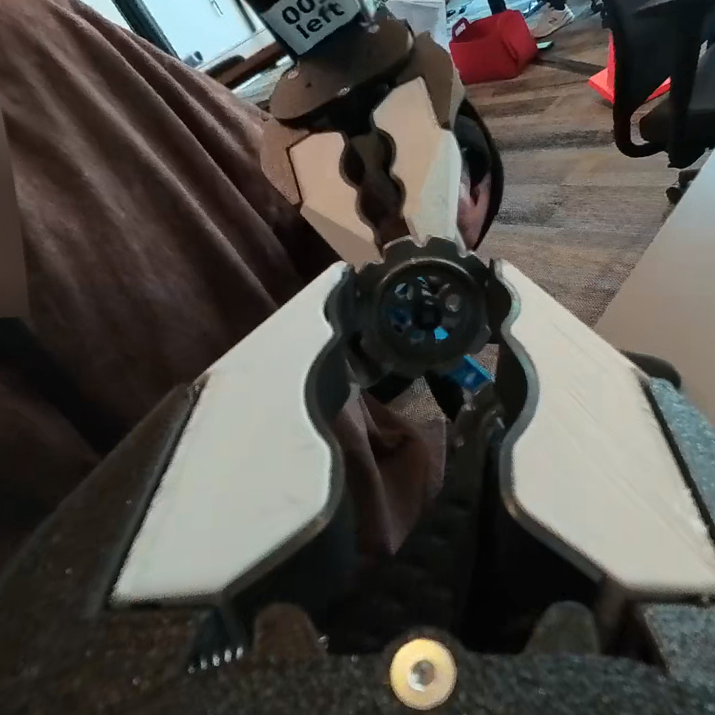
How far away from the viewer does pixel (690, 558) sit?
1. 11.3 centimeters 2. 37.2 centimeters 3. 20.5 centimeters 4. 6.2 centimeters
4
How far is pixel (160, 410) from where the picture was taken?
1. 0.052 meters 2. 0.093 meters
2
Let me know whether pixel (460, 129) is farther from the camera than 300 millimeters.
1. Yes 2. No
2
